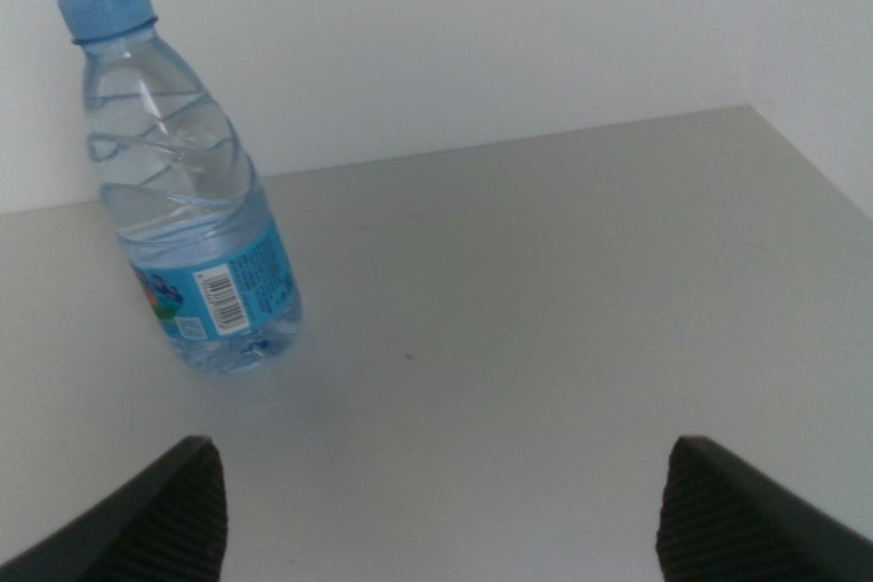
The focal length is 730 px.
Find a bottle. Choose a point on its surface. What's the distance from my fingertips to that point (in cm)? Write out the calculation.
Where the fingertips would meet: pixel (440, 492), depth ≈ 11.9 cm
Bottle: pixel (181, 188), depth ≈ 30.1 cm
Ahead = object depth - fingertip depth = 30.1 - 11.9 = 18.2 cm
Right of the fingertips ≈ -9.5 cm
Down from the fingertips ≈ -7.6 cm
Straight-line distance = √(ahead² + right² + down²) = √(18.2² + (-9.5)² + (-7.6)²) = 21.9 cm
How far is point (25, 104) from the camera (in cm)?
50.6
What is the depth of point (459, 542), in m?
0.243
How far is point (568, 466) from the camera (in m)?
0.263
